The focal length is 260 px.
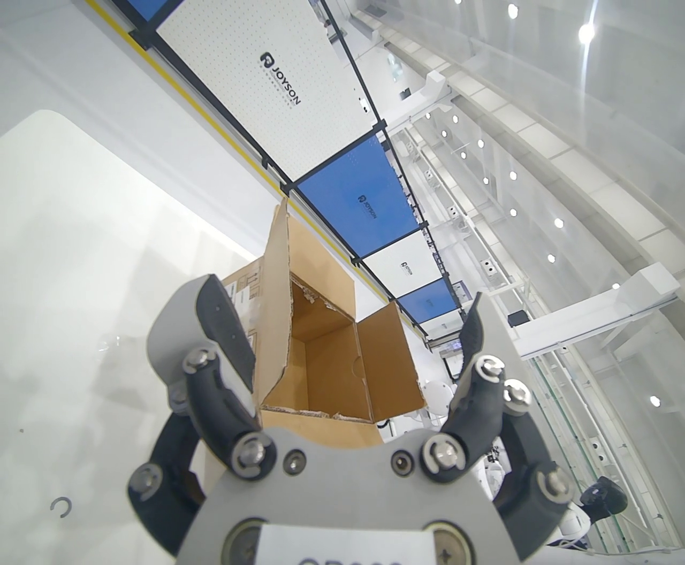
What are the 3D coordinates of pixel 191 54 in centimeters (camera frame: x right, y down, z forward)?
(-113.0, -164.4, 171.1)

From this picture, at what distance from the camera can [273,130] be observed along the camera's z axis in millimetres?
2244

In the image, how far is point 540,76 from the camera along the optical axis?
13.565 ft

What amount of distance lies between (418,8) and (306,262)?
8.844 metres

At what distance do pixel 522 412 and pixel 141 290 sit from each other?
47.1 cm

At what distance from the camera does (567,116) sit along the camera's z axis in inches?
161.16

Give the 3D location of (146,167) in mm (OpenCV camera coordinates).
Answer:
(-1042, -598, 1267)

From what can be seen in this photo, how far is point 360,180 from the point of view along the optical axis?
2.767m

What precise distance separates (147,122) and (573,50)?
5.582 m

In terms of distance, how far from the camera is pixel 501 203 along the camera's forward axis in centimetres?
643.5

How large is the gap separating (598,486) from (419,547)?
2.304m

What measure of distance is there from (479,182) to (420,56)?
11.726 ft

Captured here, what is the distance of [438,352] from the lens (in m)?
5.970

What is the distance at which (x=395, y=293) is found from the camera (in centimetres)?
466.9

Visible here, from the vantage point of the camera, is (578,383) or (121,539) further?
(578,383)

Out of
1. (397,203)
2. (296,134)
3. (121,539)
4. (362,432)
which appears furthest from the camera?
(397,203)

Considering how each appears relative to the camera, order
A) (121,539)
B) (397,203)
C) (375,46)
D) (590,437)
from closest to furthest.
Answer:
(121,539), (397,203), (590,437), (375,46)

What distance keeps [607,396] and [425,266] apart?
17.582 feet

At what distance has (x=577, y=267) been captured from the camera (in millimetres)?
4903

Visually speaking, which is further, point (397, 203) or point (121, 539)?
point (397, 203)

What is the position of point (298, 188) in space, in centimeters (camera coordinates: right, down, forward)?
(-52.7, -102.2, 272.7)

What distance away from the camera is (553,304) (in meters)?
5.468
